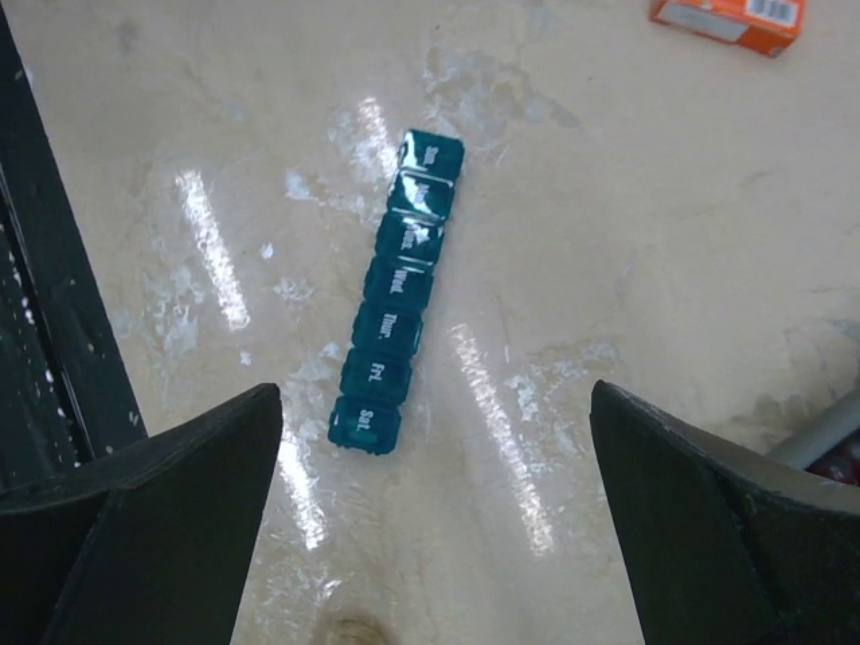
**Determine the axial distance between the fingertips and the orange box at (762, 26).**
0.310 m

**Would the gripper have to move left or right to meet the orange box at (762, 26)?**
right

